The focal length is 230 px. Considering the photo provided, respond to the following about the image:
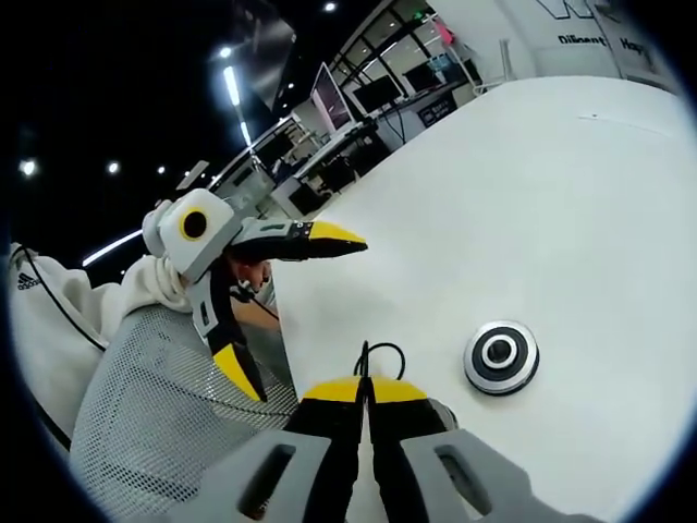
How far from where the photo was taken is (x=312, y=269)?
34.5 centimetres

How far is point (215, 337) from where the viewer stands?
5.70 inches

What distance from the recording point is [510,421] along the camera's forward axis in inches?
3.15

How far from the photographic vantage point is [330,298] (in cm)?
26.1

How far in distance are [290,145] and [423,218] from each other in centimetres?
373.0

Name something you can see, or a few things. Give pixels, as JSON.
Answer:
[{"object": "thin black rubber ring", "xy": [382, 353]}]

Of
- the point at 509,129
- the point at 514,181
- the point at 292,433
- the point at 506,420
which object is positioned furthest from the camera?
the point at 509,129

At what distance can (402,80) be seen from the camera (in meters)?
3.006

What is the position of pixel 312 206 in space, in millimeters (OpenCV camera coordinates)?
(-805, -1064, 3824)

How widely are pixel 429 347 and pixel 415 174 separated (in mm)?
311

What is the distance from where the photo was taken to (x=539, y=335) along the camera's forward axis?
0.100m

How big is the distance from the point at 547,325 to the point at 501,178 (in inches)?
7.51

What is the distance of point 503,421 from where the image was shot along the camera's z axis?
0.082m

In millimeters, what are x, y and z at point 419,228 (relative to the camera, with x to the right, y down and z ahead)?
(68, -45, 250)

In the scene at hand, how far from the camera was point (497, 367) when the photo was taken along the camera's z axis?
90mm

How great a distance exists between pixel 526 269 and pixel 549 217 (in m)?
0.062

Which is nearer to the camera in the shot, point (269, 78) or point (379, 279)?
point (379, 279)

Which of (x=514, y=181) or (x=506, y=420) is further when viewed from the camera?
(x=514, y=181)
